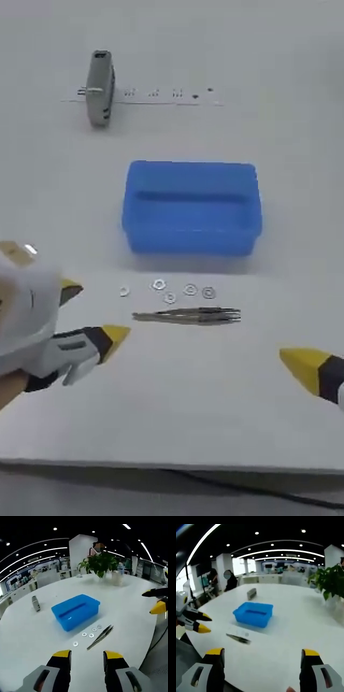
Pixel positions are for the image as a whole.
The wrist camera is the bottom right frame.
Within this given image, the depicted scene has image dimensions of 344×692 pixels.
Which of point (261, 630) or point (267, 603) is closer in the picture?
point (261, 630)

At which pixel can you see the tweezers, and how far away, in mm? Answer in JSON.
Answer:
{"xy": [238, 638], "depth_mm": 265}

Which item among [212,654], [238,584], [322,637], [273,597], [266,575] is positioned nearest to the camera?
[212,654]

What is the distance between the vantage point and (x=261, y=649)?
0.708 feet

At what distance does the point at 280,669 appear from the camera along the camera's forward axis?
148 mm

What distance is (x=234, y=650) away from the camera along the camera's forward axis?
0.713ft

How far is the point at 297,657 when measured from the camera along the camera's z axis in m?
0.17

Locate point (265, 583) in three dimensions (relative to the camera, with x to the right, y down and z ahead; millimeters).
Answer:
(190, -969, 2735)

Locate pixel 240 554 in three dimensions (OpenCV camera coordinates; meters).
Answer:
(-1.290, -3.595, 3.843)

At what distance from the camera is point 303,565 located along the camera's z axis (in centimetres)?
376.1

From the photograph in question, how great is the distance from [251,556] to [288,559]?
278.3 cm

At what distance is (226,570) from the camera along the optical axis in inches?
125.31

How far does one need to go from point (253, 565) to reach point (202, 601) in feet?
15.76

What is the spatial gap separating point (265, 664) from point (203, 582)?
6.318ft

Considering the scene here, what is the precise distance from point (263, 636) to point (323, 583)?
20.15 inches

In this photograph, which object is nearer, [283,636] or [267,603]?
[283,636]

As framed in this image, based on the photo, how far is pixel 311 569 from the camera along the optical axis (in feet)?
10.62

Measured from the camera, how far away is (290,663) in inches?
6.15
